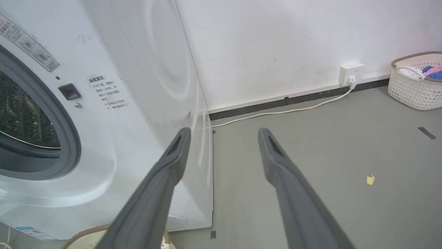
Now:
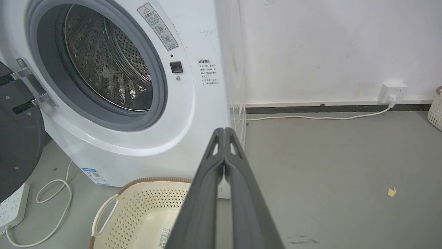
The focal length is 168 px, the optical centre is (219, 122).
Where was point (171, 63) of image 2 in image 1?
[61, 88]
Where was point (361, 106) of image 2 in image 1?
[323, 92]
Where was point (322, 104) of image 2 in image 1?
[286, 97]
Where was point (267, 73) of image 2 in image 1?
[223, 74]
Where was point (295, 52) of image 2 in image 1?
[247, 47]
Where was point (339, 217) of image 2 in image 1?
hidden
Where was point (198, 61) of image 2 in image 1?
[88, 80]
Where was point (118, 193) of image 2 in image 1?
out of view
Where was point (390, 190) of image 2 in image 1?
[368, 177]
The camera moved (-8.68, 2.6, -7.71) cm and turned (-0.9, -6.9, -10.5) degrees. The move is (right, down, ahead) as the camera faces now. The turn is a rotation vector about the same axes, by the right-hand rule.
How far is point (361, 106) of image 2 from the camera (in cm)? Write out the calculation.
Match in image 1: (323, 92)
Lens distortion: small
Without the rotation = (323, 92) rotated by (0.9, 6.9, 10.5) degrees = (358, 110)
Parallax in y = 110 - 106 = 4 px, too small to triangulate
Depth by eye: about 82.0 cm
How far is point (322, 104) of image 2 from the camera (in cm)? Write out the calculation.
Match in image 1: (286, 97)
Lens distortion: small
Without the rotation = (286, 97) rotated by (0.9, 6.9, 10.5) degrees = (315, 108)
Parallax in x = 315 - 322 = -7 px, too small to triangulate
Depth by eye: about 84.6 cm
